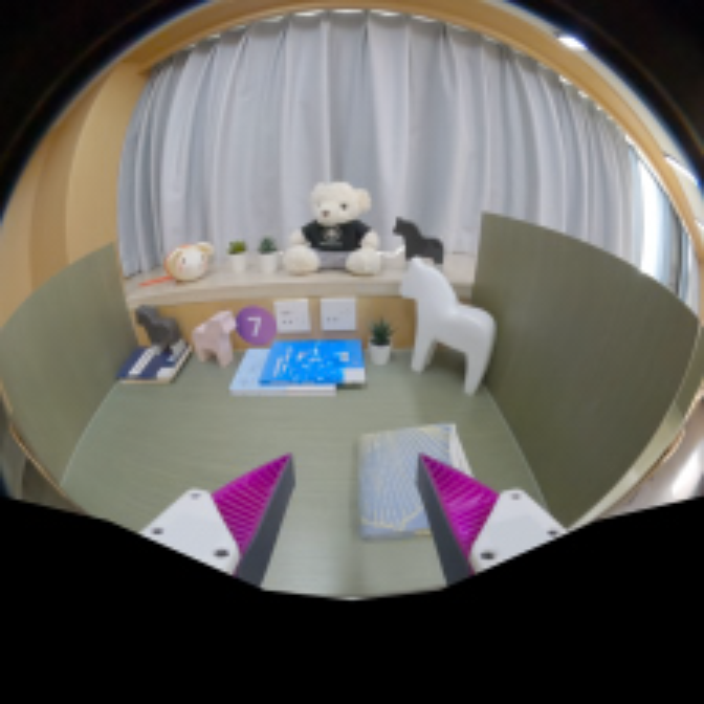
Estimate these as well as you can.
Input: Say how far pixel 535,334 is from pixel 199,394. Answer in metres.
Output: 0.732 m
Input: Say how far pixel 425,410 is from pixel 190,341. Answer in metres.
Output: 0.677 m
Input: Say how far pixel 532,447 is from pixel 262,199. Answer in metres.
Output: 1.188 m
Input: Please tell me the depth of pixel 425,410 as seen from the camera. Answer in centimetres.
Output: 55.7 cm
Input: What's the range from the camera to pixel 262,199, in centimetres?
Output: 94.9 cm
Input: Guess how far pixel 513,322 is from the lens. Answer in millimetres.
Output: 485 mm
